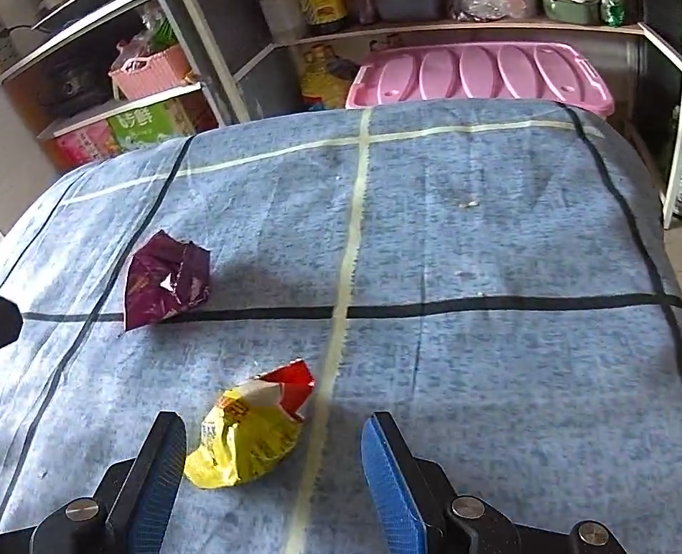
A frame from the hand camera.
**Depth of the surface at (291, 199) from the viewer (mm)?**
288

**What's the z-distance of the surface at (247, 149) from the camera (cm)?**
35.3

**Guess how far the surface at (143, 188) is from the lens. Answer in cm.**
35.9

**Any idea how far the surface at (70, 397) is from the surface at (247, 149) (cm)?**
23.9

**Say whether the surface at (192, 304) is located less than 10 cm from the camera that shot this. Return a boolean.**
false

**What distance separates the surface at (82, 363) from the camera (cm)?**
22.7

